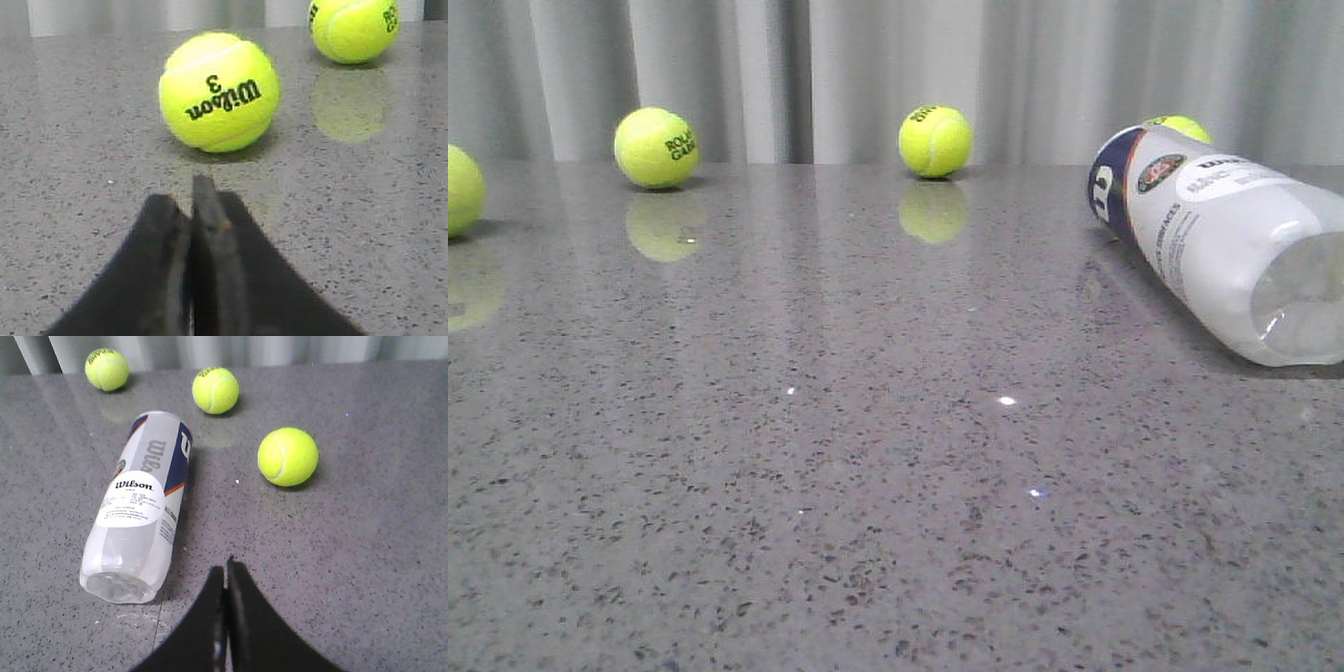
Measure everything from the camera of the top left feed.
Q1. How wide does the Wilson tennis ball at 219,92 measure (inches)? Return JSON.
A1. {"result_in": 2.6}

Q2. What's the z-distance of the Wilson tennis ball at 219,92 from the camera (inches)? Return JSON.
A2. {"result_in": 14.4}

